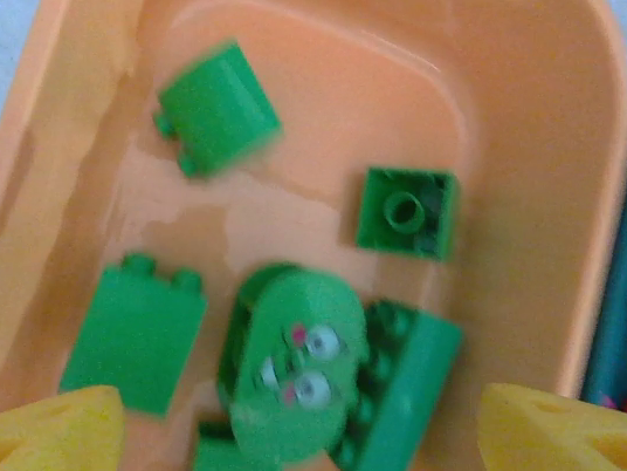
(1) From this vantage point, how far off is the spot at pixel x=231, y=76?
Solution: 13.8 cm
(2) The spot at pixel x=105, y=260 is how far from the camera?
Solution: 15.7 cm
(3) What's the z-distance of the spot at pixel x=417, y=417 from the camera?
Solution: 15.9 cm
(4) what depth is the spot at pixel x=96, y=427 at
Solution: 8.0 cm
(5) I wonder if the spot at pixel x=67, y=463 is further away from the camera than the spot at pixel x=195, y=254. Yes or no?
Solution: no
